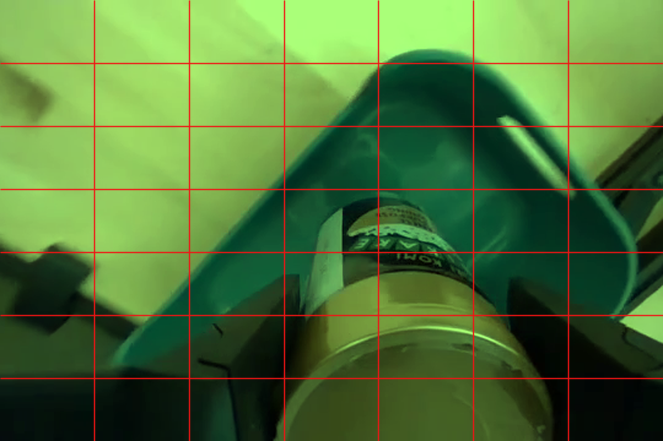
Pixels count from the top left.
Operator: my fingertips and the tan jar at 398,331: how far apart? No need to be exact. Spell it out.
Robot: Four centimetres.
